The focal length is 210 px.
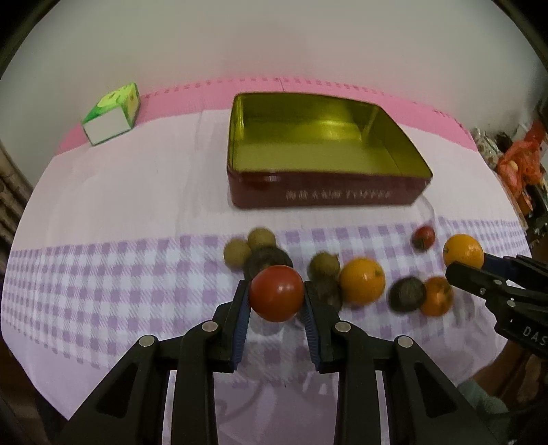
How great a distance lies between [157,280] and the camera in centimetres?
16.8

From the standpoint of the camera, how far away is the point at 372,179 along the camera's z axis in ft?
0.610

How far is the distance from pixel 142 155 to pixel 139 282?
0.193 m

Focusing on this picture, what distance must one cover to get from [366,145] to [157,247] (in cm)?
31.4

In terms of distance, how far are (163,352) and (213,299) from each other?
0.101m

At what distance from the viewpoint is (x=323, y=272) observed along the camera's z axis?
6.53 inches

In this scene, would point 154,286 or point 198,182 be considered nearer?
point 154,286

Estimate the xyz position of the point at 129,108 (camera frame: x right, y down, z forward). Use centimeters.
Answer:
(-27.1, -23.0, 27.3)

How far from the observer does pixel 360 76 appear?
1.290 feet

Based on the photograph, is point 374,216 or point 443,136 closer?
point 374,216

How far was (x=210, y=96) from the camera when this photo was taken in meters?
0.342

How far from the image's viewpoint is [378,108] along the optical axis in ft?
0.894

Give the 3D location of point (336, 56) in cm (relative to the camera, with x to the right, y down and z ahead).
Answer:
(14.3, -41.1, 35.1)

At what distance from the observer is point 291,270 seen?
111mm

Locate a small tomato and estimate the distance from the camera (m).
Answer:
[423, 237], 0.186 m

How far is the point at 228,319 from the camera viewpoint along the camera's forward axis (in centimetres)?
8.4

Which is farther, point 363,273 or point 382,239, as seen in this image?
point 382,239

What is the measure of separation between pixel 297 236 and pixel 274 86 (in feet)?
1.173
